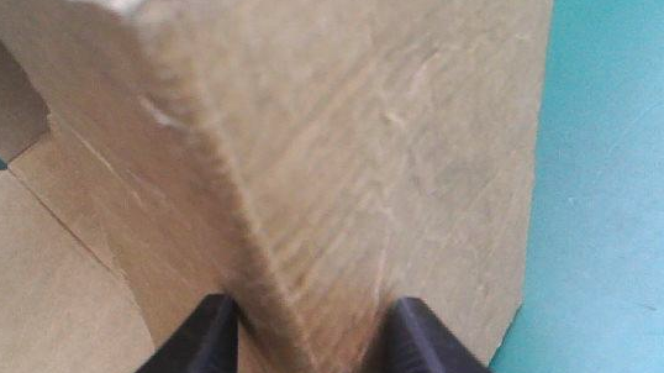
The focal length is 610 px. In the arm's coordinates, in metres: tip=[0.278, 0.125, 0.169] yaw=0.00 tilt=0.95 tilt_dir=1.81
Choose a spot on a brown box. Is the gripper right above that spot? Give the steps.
Brown box: at (347, 99)
Where the gripper would land: (314, 340)
Error right in the image ≈ 0.020 m
Error up in the image ≈ 0.020 m
Image right, in the arm's axes = (cos(yaw), sin(yaw)) = (cos(0.00), sin(0.00)) = (1.000, 0.000)
Image up, in the arm's axes = (-sin(yaw), cos(yaw)) = (0.000, 1.000)
Move = error right × image right + error up × image up = 0.020 × (1.000, 0.000) + 0.020 × (0.000, 1.000) = (0.020, 0.020) m
Goal = tip + move = (0.278, 0.125) + (0.020, 0.020) = (0.298, 0.145) m
Distance to move = √(0.020² + 0.020²) = 0.028 m
Lined up (within 0.02 m)? 0.028 ≥ 0.02, so no
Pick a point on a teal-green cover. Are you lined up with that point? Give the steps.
Teal-green cover: at (630, 222)
Where the gripper would land: (314, 340)
Error right in the image ≈ 0.086 m
Error up in the image ≈ 0.069 m
Image right, in the arm's axes = (cos(yaw), sin(yaw)) = (cos(0.00), sin(0.00)) = (1.000, 0.000)
Image up, in the arm's axes = (-sin(yaw), cos(yaw)) = (0.000, 1.000)
Move = error right × image right + error up × image up = 0.086 × (1.000, 0.000) + 0.069 × (0.000, 1.000) = (0.086, 0.069) m
Goal = tip + move = (0.278, 0.125) + (0.086, 0.069) = (0.364, 0.194) m
Distance to move = √(0.086² + 0.069²) = 0.110 m
Lined up (within 0.02 m)? 0.110 ≥ 0.02, so no
